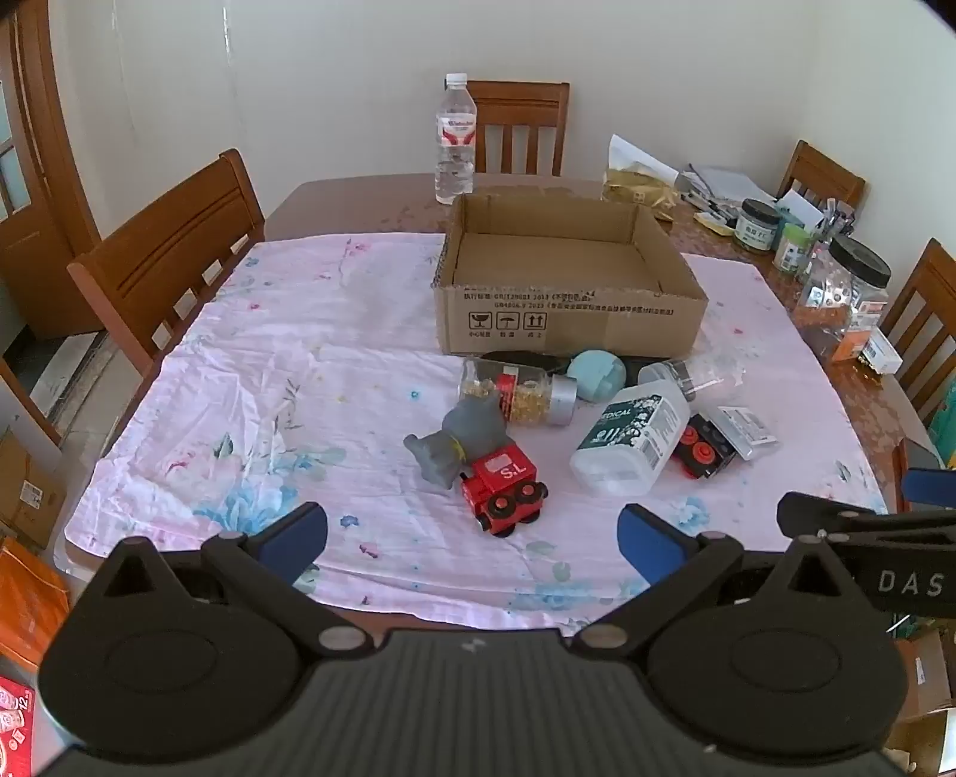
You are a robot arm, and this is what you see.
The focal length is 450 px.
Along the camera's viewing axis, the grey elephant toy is 30.7 cm out.
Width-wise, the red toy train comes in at 4.9 cm.
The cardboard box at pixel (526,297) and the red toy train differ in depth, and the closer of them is the red toy train.
